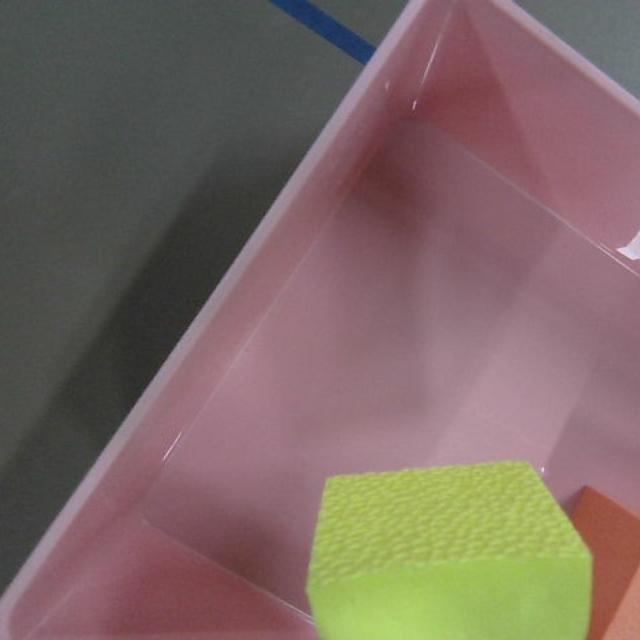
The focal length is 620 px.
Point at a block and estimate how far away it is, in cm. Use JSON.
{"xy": [467, 552], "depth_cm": 11.6}
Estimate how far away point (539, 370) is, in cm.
30.3
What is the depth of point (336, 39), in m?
0.29
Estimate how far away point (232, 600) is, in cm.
26.1
